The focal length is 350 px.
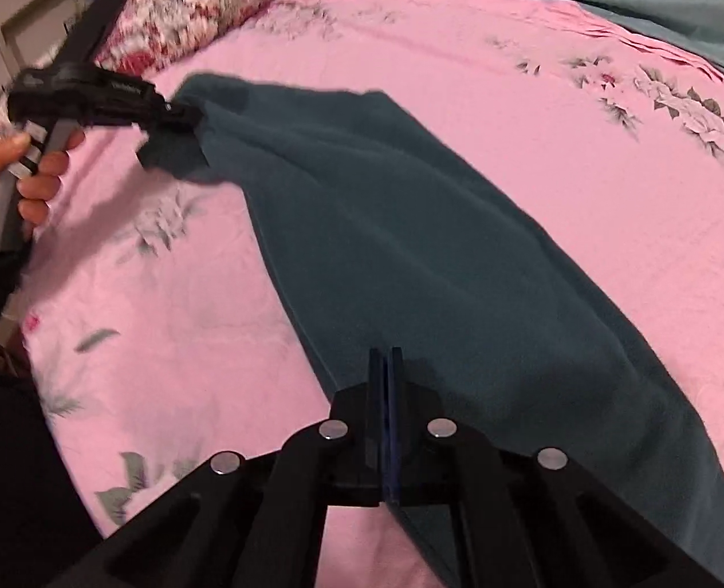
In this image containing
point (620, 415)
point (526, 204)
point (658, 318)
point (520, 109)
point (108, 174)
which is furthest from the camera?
point (108, 174)

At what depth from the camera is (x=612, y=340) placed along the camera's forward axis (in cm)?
12.7

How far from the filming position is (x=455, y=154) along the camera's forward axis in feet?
0.686

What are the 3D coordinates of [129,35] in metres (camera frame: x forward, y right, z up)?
(0.391, -0.428, 0.440)

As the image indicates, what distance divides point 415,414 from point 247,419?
0.091 m

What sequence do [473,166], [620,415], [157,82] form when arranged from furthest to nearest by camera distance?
[157,82] → [473,166] → [620,415]

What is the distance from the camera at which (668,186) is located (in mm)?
180

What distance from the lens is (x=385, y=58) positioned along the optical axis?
0.323 meters

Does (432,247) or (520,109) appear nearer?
(432,247)

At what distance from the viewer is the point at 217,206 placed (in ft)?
0.765

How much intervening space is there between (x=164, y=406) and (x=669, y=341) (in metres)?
0.264

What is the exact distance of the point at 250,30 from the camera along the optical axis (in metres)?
0.486

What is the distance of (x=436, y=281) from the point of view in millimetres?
161

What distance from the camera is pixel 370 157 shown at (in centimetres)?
20.2

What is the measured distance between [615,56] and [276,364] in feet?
1.605

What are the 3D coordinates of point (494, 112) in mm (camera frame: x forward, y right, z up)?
(244, 106, 147)

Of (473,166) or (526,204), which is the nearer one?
(526,204)

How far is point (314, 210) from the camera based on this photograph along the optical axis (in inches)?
7.70

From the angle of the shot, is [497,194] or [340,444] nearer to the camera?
[340,444]

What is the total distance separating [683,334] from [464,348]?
0.132 metres

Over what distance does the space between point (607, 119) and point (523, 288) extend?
8.45 inches

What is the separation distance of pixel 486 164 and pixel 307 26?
0.437 metres

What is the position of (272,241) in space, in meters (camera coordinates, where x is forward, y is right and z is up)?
(0.198, -0.052, 0.029)
